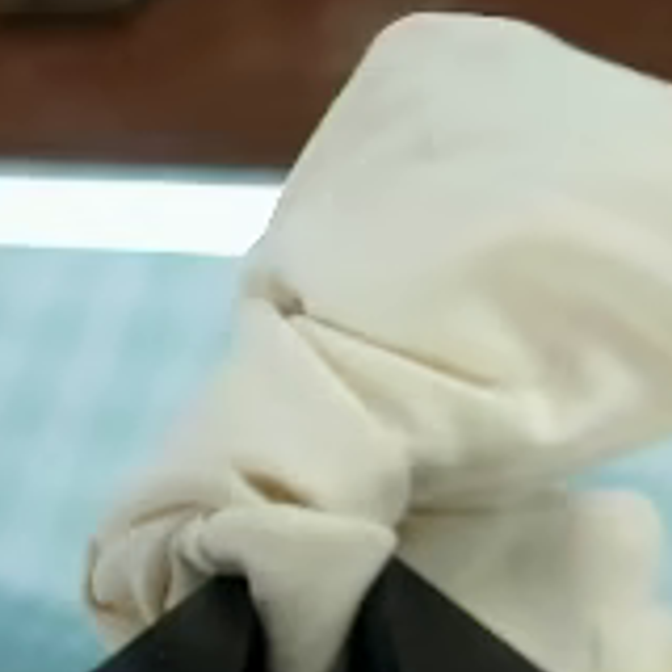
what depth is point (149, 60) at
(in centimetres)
88.7 cm.
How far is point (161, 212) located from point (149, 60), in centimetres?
18.5 cm.
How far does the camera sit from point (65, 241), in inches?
31.4 in.
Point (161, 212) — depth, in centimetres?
78.3 cm.
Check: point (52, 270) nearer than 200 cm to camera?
Yep.
